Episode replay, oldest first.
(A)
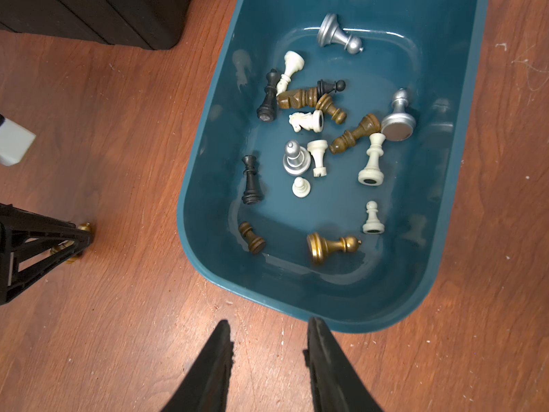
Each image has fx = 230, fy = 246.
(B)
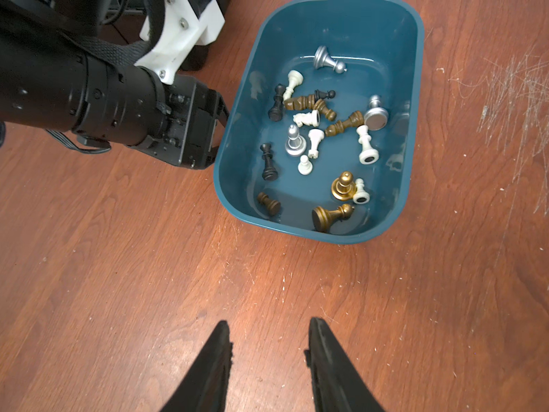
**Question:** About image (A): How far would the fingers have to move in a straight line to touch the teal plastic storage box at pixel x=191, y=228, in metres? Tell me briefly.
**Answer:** roughly 0.098 metres

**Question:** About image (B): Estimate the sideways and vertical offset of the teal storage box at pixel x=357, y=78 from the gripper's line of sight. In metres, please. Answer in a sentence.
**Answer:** Adjust 0.099 metres to the right and 0.090 metres up.

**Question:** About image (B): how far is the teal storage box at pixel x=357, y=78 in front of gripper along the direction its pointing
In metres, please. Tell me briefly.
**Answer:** Roughly 0.258 metres.

